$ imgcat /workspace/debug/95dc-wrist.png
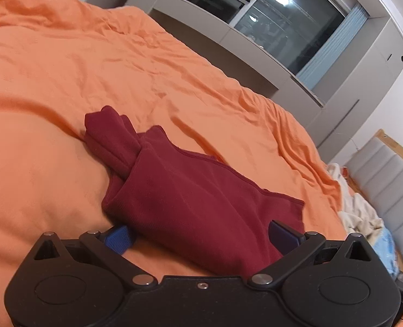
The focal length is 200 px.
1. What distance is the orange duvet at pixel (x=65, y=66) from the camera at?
320 mm
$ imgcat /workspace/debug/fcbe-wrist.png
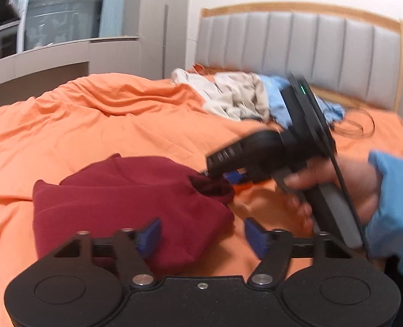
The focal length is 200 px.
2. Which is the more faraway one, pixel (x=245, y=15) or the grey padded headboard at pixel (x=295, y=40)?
pixel (x=245, y=15)
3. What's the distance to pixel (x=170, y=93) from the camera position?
831 mm
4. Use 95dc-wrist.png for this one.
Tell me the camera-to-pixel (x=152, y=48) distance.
884 mm
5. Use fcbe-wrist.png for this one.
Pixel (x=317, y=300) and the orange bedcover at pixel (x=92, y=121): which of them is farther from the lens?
the orange bedcover at pixel (x=92, y=121)
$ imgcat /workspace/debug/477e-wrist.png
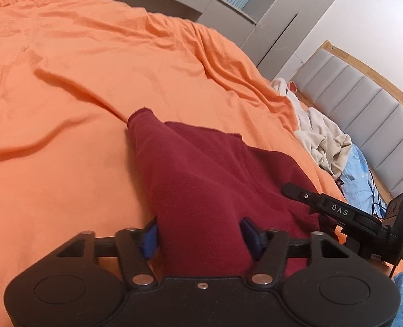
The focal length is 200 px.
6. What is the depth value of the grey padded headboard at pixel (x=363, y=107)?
913 mm
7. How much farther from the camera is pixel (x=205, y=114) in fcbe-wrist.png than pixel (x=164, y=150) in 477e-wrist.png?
491 mm
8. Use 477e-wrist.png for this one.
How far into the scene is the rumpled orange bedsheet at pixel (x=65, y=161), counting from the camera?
165 mm
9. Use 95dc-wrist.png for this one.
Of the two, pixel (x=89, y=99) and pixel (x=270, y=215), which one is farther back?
pixel (x=270, y=215)
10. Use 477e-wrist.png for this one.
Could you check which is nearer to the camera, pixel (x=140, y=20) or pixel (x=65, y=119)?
pixel (x=65, y=119)
